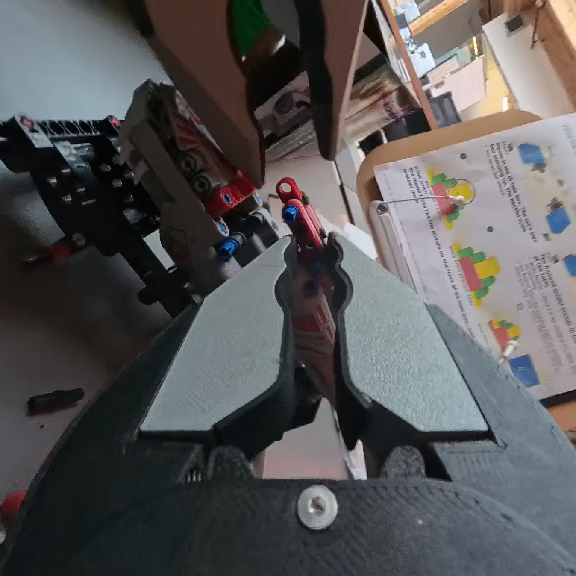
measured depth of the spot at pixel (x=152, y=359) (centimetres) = 8
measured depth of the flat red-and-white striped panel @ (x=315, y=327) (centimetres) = 15
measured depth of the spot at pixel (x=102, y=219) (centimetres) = 14
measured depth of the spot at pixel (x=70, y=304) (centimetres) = 15
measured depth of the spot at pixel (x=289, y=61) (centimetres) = 34
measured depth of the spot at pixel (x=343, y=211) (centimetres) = 48
